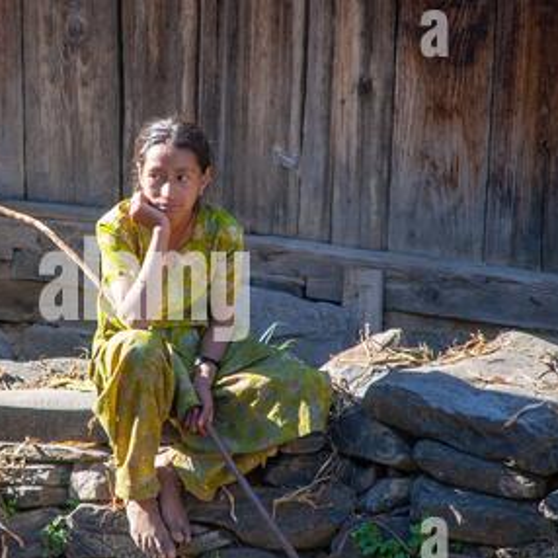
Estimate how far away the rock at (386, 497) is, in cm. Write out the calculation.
Edge pixels: (361, 499), (410, 490)
Real size ≈ 15.4 cm
Size in pixels = √((410 − 361)² + (499 − 490)²) = 50 px
Focal length ≈ 1710 px
Distance = focal length × real size ÷ size in pixels = 1710 × 15.4 ÷ 50 = 526.7 cm
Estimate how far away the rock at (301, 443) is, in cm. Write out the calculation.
Edge pixels: (280, 452), (328, 437)
Real size ≈ 15.6 cm
Size in pixels = √((328 − 280)² + (452 − 437)²) = 50 px
Distance = focal length × real size ÷ size in pixels = 1710 × 15.6 ÷ 50 = 533.5 cm
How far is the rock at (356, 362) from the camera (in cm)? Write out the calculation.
Edge pixels: (334, 388), (400, 328)
Real size ≈ 29.9 cm
Size in pixels = √((400 − 334)² + (388 − 328)²) = 89 px
Distance = focal length × real size ÷ size in pixels = 1710 × 29.9 ÷ 89 = 574.5 cm
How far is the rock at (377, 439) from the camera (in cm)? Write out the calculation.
Edge pixels: (333, 420), (412, 468)
Real size ≈ 29.1 cm
Size in pixels = √((412 − 333)² + (468 − 420)²) = 92 px
Distance = focal length × real size ÷ size in pixels = 1710 × 29.1 ÷ 92 = 540.9 cm
